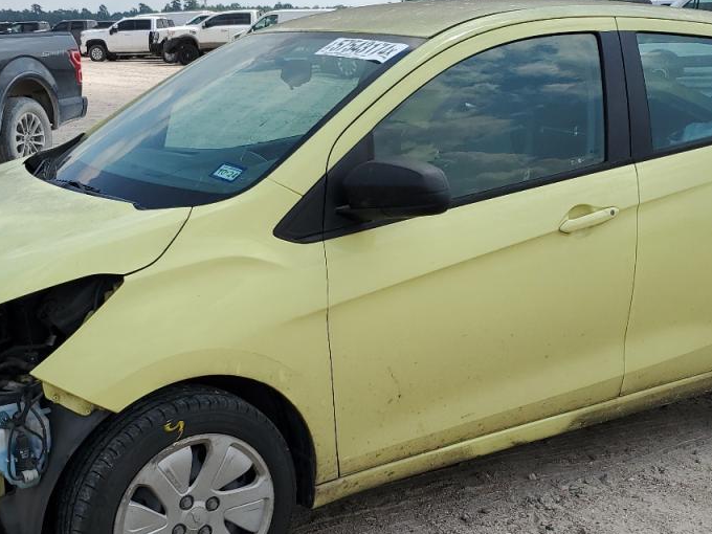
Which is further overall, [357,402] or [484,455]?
[484,455]

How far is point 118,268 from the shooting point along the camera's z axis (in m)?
3.14

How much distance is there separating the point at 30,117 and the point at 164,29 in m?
26.4

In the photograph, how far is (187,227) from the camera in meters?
3.27

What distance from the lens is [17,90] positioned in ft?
34.7

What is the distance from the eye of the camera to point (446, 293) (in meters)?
3.60

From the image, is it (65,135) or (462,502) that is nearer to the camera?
(462,502)

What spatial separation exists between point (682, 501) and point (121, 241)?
2368 millimetres

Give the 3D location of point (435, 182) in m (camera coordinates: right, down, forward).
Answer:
(0.23, -0.25, 3.28)

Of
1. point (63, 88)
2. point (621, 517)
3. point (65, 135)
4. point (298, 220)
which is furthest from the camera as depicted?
point (65, 135)

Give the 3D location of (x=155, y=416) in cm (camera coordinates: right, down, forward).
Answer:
(-56, 42, 312)

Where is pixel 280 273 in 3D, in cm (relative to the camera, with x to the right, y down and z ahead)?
(-23, 2, 332)

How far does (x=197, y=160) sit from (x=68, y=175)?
55 centimetres

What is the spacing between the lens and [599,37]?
410cm

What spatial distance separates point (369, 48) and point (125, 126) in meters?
1.03

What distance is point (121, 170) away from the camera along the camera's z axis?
3.83m

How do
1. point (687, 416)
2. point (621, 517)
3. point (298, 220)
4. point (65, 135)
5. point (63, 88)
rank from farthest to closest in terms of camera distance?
point (65, 135), point (63, 88), point (687, 416), point (621, 517), point (298, 220)

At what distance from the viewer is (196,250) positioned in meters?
3.24

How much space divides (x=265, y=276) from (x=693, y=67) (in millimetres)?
2059

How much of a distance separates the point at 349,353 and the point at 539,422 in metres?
0.91

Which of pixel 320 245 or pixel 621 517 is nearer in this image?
pixel 320 245

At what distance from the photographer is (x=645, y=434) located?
4842 mm

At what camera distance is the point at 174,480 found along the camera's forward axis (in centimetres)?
318
